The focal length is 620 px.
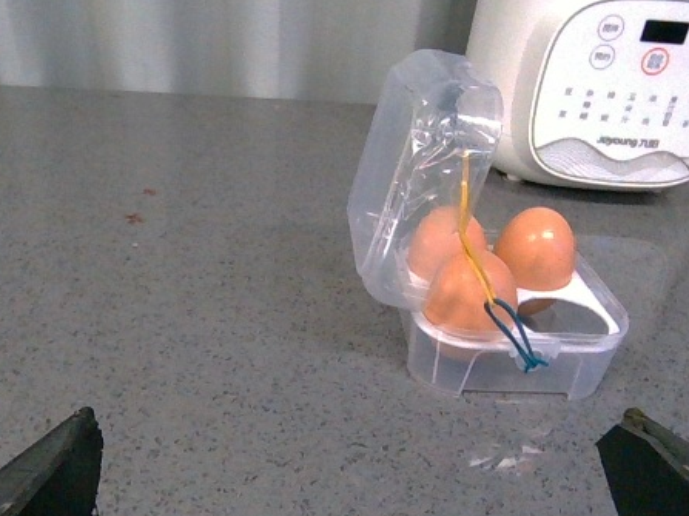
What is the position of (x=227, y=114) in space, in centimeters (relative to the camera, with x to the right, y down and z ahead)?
(-13.0, -15.7, 68.2)

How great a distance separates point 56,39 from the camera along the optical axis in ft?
2.267

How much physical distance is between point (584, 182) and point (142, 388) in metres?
0.378

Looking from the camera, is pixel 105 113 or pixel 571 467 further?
pixel 105 113

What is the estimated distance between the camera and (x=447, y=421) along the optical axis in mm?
268

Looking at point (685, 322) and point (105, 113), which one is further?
point (105, 113)

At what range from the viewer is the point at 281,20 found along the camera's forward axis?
693mm

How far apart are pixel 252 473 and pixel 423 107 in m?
0.154

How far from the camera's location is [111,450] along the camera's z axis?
23.4 cm

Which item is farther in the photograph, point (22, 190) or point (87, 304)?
point (22, 190)

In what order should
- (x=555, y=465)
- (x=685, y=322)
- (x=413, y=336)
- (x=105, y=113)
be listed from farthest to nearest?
(x=105, y=113) → (x=685, y=322) → (x=413, y=336) → (x=555, y=465)

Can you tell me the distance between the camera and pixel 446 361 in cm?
27.5

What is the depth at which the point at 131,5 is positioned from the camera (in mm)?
680

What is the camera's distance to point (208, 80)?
72.0cm

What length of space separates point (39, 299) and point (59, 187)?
166 mm

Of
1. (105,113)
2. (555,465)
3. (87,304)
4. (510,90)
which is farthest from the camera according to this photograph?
(105,113)

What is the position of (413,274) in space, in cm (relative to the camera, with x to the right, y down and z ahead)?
(3.1, 0.8, 28.1)

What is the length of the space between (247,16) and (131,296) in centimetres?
45.6

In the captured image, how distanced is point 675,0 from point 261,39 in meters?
0.416

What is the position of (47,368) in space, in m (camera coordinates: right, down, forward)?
(-0.139, 0.052, 0.274)

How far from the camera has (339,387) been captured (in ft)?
0.923

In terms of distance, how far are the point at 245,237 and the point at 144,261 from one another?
70 millimetres

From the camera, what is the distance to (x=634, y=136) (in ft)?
1.557
